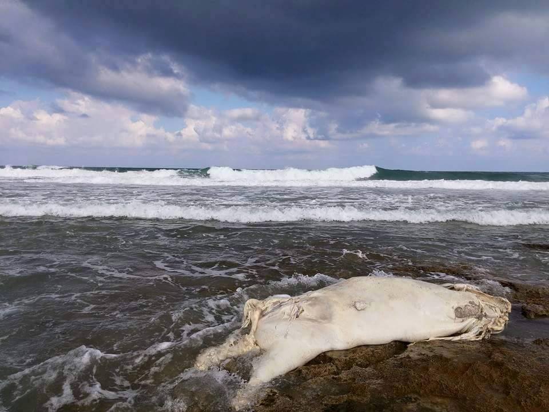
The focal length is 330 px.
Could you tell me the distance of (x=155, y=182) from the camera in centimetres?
2692

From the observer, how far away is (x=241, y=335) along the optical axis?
3.14 meters

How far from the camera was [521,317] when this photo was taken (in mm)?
3889

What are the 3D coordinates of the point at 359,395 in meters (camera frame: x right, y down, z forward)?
(0.62, 1.37, 2.40)

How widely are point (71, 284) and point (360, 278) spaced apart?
4.19m

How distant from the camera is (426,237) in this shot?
841 centimetres

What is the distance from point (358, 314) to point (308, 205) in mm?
10021

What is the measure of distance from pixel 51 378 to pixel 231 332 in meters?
1.58

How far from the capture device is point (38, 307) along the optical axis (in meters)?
4.09

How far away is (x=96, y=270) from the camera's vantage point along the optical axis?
18.3 ft

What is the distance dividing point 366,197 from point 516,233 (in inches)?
302

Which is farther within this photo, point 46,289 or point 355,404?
point 46,289

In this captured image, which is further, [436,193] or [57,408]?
[436,193]

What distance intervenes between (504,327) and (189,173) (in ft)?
128

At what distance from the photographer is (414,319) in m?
3.19

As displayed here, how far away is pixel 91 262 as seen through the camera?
19.7 feet

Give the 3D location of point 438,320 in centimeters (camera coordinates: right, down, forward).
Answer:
(161, 112, 325)

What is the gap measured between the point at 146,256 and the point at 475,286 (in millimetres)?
5691

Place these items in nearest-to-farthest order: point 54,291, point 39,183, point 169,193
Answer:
point 54,291
point 169,193
point 39,183

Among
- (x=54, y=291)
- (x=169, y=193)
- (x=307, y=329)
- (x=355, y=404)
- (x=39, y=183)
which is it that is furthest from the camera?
(x=39, y=183)

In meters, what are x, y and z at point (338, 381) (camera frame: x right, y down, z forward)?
(0.50, 1.36, 2.58)

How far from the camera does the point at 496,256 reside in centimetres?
683

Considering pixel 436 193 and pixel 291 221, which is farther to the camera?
pixel 436 193
